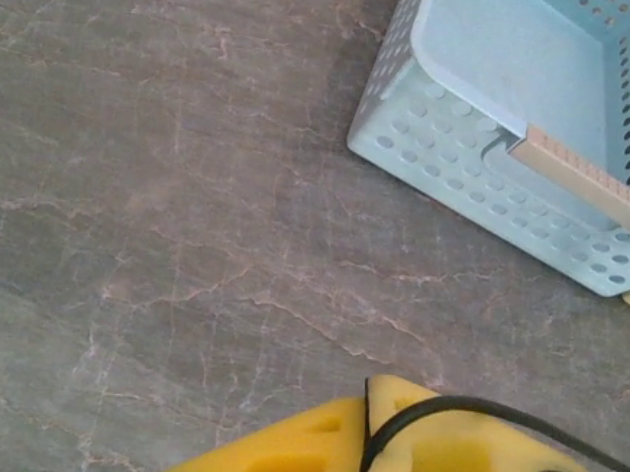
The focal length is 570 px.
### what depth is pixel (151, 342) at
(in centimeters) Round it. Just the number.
23

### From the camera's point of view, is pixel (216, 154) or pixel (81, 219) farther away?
pixel (216, 154)

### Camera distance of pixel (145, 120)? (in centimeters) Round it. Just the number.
26

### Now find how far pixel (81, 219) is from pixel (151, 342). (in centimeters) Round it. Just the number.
6

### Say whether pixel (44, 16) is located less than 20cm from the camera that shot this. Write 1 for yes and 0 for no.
0

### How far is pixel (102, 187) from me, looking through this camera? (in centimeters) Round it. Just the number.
24

